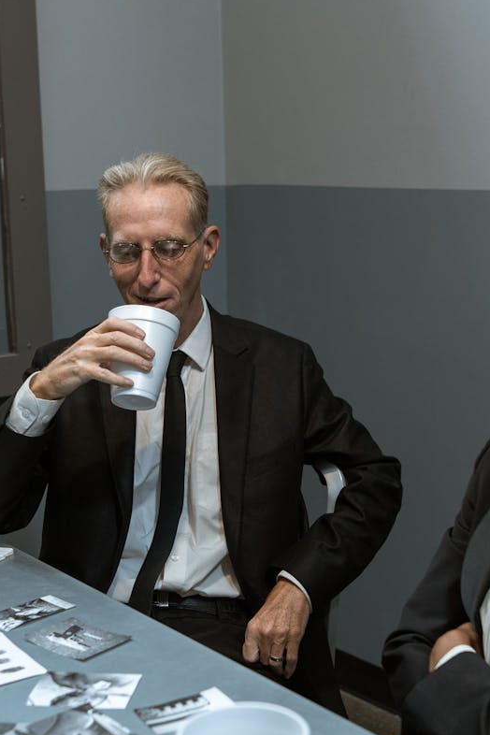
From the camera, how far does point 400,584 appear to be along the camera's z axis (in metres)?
2.86

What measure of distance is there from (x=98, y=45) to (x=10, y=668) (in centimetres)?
208

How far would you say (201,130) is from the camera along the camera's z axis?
3254mm

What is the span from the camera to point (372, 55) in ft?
9.19

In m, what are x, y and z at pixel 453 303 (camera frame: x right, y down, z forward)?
(0.52, -0.16, 2.66)

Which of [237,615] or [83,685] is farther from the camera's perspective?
[237,615]

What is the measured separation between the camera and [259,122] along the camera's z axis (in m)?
3.18

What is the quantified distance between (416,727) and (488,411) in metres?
1.41

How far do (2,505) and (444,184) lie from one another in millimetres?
1367

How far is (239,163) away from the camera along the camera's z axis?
3.26m

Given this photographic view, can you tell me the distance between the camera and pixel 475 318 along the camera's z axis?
2605mm

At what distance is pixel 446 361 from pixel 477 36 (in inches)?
30.7

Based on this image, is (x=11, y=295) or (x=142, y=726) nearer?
(x=142, y=726)

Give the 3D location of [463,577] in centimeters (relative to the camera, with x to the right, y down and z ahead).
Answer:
(30, 29, 143)

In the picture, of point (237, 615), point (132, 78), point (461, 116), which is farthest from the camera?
point (132, 78)

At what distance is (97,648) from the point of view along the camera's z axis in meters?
1.40

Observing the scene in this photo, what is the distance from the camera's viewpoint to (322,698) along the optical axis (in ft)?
6.45

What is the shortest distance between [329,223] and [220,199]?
481 mm

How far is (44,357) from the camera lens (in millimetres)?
2091

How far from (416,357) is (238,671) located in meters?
1.58

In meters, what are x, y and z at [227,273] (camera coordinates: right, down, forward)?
(-0.05, -0.29, 3.35)

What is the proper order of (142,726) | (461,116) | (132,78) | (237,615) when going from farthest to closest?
(132,78) > (461,116) > (237,615) > (142,726)

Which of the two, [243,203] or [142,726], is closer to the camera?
[142,726]
